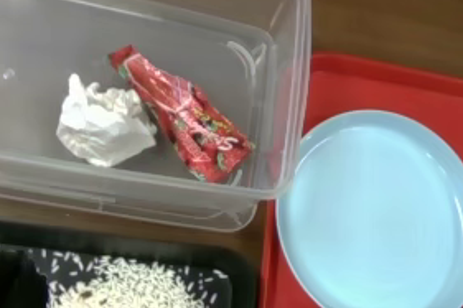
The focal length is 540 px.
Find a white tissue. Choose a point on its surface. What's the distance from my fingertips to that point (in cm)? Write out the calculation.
Where the fingertips would meet: pixel (296, 278), depth ≈ 9.5 cm
White tissue: pixel (107, 130), depth ≈ 37.4 cm
Ahead = object depth - fingertip depth = 37.4 - 9.5 = 27.9 cm
Right of the fingertips ≈ -13.5 cm
Down from the fingertips ≈ -0.4 cm
Distance = sqrt(ahead^2 + right^2 + down^2) = sqrt(27.9^2 + (-13.5)^2 + (-0.4)^2) = 31.0 cm
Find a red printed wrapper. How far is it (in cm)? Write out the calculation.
Pixel: (213, 147)
Edges: (119, 51), (232, 168)
Apparent size = sqrt((232 - 119)^2 + (168 - 51)^2) = 163 px
Real size ≈ 13.3 cm
Distance = focal length * real size / apparent size = 540 * 13.3 / 163 = 44.1 cm
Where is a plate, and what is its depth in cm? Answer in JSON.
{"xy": [383, 221], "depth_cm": 45.7}
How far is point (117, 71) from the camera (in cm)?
43.0
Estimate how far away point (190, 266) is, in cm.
39.9
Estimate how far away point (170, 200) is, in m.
0.362
